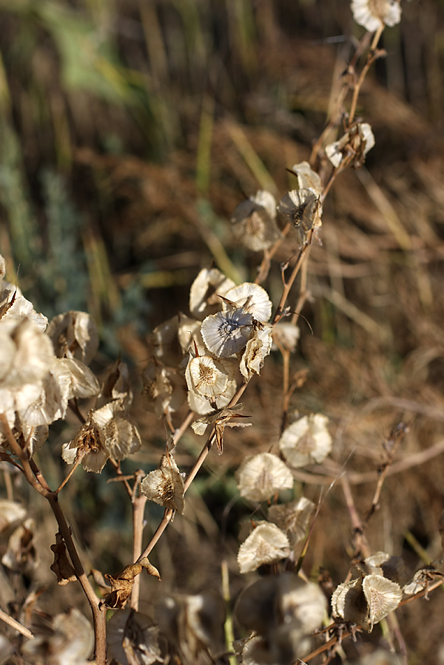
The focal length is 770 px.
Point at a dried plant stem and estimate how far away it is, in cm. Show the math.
Position in the image: (189, 478)
Opposite edges: (138, 562), (244, 383)
Span in the image = √((244 − 138)² + (562 − 383)²) = 208 px
Physical span ≈ 3.6 cm
Depth = focal length × physical span ÷ span in the image = 770 × 3.6 ÷ 208 = 13.3 cm
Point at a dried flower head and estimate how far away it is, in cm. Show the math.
Position in the image: (256, 222)
Opposite edges: (253, 250), (260, 190)
Span in the image = √((260 − 253)² + (250 − 190)²) = 60 px
Physical span ≈ 1.3 cm
Depth = focal length × physical span ÷ span in the image = 770 × 1.3 ÷ 60 = 16.7 cm
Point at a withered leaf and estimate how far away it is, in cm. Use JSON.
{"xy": [61, 562], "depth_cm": 13.5}
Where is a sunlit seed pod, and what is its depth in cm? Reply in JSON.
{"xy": [380, 597], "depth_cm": 13.4}
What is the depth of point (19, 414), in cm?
12.7
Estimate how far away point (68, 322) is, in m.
0.155
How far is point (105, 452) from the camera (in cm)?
14.0
